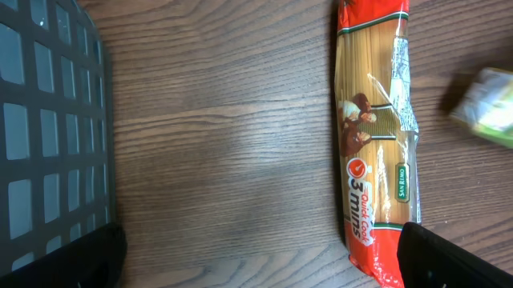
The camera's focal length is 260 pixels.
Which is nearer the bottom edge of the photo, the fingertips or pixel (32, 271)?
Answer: pixel (32, 271)
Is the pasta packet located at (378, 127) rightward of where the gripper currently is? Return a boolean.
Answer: true
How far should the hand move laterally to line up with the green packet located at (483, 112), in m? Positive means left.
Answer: -0.209
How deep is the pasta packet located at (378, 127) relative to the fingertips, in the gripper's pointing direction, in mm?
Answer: 136
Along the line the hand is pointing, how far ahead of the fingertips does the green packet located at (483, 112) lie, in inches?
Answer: 6.2
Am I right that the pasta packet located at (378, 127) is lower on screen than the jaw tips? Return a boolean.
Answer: false
